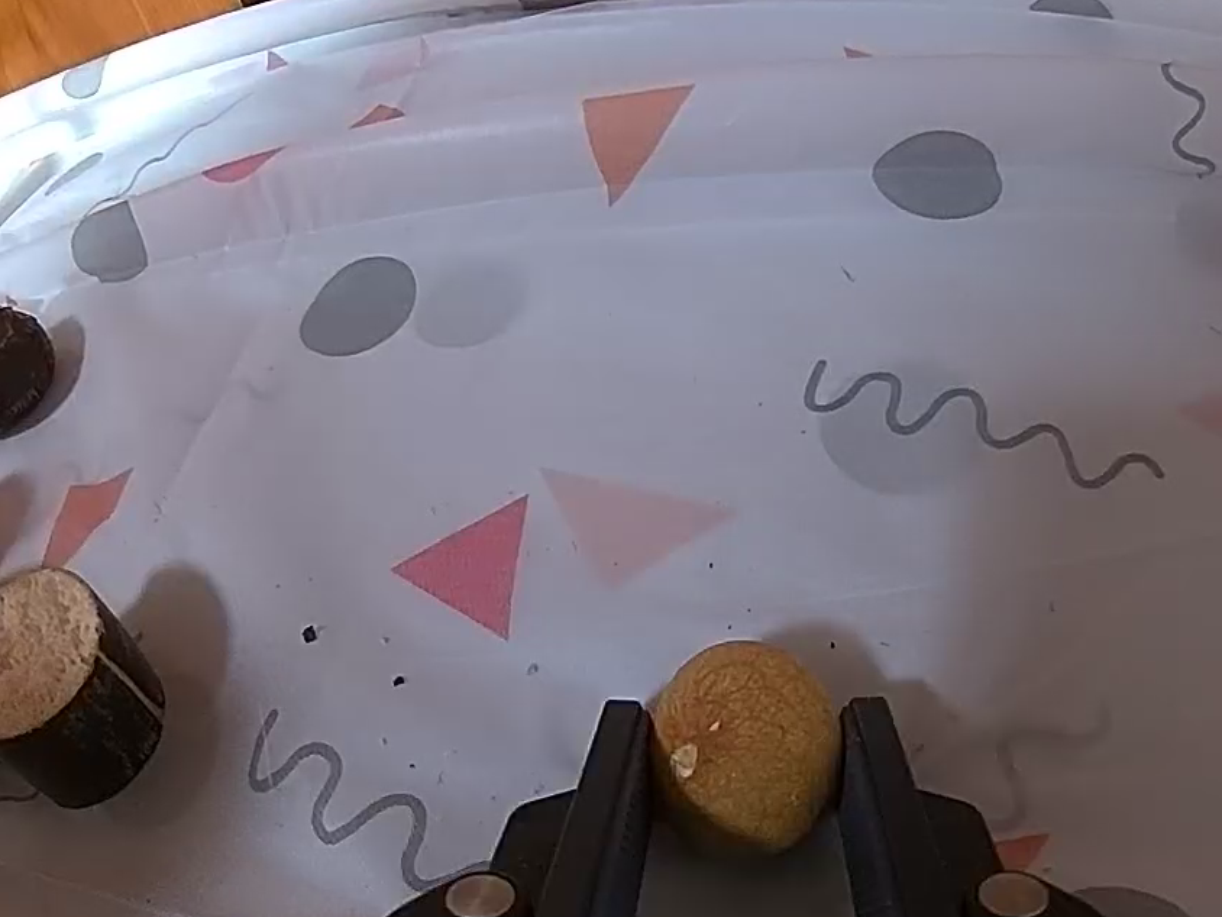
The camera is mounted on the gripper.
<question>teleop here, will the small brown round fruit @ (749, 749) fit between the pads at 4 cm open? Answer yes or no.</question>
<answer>yes</answer>
